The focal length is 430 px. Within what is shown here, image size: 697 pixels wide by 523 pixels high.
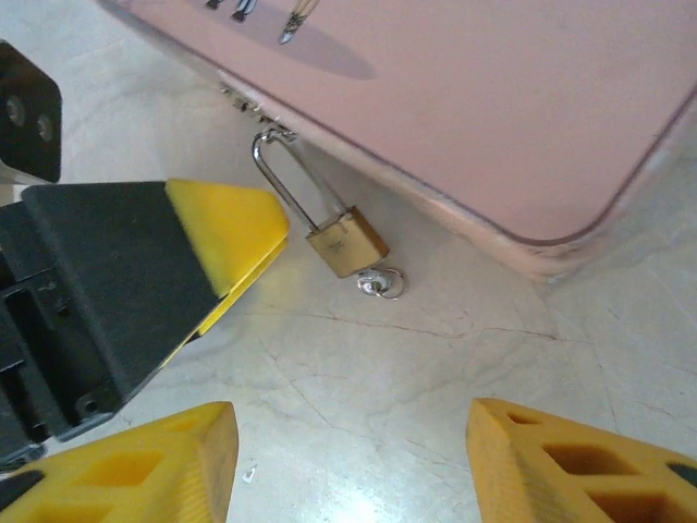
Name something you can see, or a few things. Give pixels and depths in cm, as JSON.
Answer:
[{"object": "silvery key", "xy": [381, 284], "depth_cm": 20.2}, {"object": "pink box", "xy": [468, 98], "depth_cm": 11.0}, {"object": "small brass padlock", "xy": [345, 242], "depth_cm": 18.5}]

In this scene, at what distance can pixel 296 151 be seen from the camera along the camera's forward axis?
0.230 meters

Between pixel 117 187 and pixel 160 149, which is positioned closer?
pixel 117 187

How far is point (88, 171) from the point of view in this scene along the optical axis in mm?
301

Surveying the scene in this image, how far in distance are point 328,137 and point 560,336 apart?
0.394 ft

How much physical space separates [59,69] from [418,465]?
0.380 metres

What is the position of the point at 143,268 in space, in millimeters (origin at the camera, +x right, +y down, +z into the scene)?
(-52, 1, 110)

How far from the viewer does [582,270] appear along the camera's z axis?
169 millimetres

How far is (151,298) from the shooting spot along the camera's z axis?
0.110 metres

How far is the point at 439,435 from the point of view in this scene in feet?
0.599

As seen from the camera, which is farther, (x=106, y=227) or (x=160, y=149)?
(x=160, y=149)

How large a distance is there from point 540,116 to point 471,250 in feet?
0.300

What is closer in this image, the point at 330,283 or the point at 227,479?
the point at 227,479

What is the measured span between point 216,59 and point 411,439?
0.170m

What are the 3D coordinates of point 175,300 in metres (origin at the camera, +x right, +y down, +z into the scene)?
(-0.044, 0.010, 0.112)

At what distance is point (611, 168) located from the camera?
0.094 m

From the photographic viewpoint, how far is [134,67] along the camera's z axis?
0.296 meters

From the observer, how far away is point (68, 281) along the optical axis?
0.106 meters
